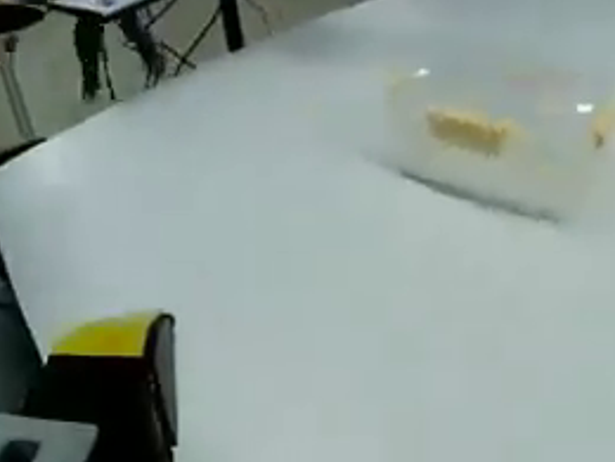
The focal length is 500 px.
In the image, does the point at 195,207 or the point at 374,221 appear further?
the point at 195,207

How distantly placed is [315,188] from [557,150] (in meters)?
0.20

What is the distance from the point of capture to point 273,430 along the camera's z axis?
0.847ft

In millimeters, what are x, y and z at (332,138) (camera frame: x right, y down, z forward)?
(24, -91, 490)

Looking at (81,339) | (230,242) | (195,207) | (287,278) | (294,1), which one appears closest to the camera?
(81,339)

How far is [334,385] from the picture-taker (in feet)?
0.90

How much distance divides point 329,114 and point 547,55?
0.30 meters

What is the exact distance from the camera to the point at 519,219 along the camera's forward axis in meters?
0.34

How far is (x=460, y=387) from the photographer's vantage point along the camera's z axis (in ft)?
0.83

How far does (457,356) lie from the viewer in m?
0.27

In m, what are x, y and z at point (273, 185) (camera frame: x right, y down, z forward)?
(-0.030, -0.039, 0.444)

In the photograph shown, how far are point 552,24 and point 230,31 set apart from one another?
0.62 meters

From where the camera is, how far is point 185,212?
434 millimetres

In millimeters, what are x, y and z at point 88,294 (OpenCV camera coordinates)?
(-173, 58, 367)

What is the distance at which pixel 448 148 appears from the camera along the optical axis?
371mm

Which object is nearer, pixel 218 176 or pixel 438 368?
pixel 438 368

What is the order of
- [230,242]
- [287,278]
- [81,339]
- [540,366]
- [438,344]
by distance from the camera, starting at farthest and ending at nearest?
[230,242], [287,278], [438,344], [540,366], [81,339]

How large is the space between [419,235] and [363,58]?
390mm

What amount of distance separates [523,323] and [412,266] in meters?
0.09

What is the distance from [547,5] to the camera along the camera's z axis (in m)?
0.75

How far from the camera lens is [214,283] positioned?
35.8cm

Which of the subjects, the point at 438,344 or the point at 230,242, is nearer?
the point at 438,344

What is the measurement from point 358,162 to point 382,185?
1.80 inches
